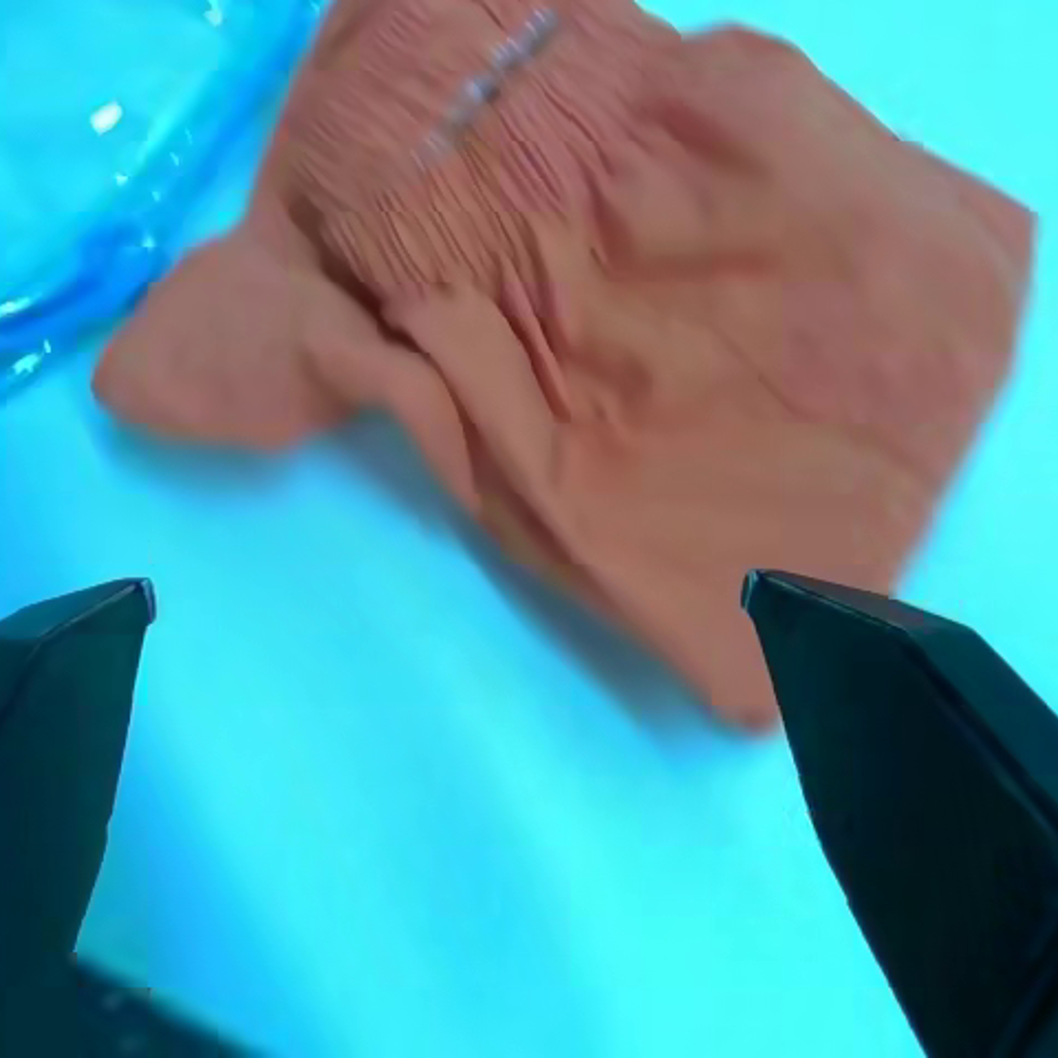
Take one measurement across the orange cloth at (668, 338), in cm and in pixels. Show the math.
True size ~ 18.8 cm
Opposite edges: (273, 141), (945, 477)
Apparent size = sqrt((945 - 273)**2 + (477 - 141)**2) = 751 px
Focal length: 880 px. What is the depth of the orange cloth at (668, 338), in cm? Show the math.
Distance = focal length * true size / apparent size = 880 * 18.8 / 751 = 22.0 cm
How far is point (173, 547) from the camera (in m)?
0.216
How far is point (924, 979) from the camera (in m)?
0.070
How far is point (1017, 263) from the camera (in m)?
0.216
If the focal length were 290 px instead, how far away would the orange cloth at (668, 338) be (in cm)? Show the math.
Distance = focal length * true size / apparent size = 290 * 18.8 / 751 = 7.3 cm
